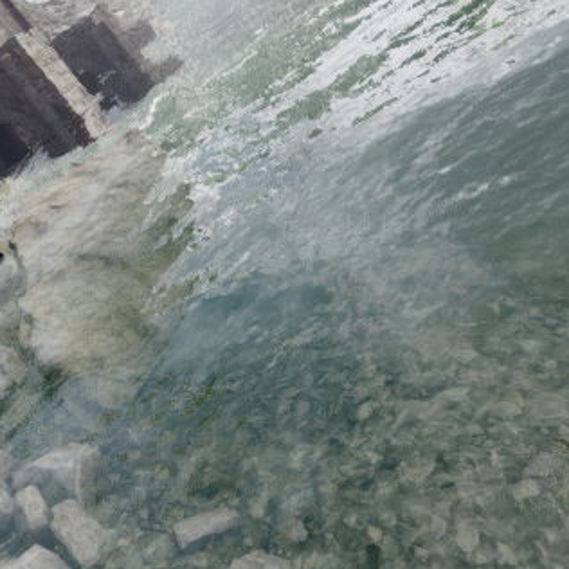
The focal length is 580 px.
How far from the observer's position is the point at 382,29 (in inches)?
510

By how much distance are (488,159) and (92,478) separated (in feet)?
16.8

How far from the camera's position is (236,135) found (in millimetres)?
10493

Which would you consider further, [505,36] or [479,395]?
[505,36]

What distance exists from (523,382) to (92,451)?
134 inches

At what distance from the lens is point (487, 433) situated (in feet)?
12.3

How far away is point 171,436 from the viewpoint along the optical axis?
499 cm

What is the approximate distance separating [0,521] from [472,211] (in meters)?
5.12

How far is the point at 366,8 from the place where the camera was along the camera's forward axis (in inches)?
604

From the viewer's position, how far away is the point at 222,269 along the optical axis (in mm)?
7095

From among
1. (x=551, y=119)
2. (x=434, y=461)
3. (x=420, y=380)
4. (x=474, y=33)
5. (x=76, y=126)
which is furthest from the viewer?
(x=76, y=126)

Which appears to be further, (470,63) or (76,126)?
(76,126)

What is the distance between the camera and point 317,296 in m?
5.66

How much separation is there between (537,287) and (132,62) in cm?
2591

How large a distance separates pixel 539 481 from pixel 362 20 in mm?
13365

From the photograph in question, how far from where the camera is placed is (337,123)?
9.26m

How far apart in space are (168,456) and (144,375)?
127cm

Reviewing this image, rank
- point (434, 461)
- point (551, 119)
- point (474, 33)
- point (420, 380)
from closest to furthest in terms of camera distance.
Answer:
point (434, 461) < point (420, 380) < point (551, 119) < point (474, 33)

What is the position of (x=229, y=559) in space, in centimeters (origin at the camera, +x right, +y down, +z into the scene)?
(-36, 170, 366)

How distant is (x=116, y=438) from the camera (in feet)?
17.0

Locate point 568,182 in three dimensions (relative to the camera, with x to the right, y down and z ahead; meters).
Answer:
(2.60, -0.96, 5.51)

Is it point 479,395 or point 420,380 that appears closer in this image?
point 479,395

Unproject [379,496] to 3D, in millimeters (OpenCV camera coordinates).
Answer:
(579, 1325, 3767)
